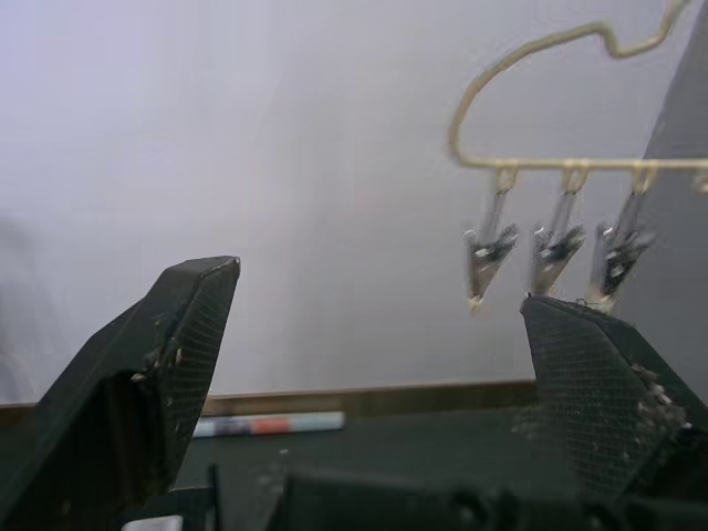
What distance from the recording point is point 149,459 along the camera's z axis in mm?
69

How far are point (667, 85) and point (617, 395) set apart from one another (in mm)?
836

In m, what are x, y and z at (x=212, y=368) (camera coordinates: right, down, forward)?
(-0.028, 0.020, 0.086)

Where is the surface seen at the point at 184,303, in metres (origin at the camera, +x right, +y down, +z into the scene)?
(-0.028, 0.006, 0.074)

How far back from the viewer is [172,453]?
0.070 m

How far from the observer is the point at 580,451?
0.079 meters

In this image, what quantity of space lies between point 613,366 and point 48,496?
0.282 ft

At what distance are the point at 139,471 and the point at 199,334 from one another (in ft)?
0.075

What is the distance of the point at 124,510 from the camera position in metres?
0.067

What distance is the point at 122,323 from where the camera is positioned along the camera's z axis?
0.230ft

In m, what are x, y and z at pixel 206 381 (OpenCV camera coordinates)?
(-0.027, 0.021, 0.081)

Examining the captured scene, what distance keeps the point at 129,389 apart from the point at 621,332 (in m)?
0.082

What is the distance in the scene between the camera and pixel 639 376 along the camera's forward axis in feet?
0.234

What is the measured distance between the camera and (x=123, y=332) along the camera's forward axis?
6.8 cm

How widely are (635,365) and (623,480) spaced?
18 mm

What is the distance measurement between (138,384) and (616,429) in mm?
74

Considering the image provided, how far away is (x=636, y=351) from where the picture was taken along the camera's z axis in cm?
7.5

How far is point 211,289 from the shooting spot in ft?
0.275
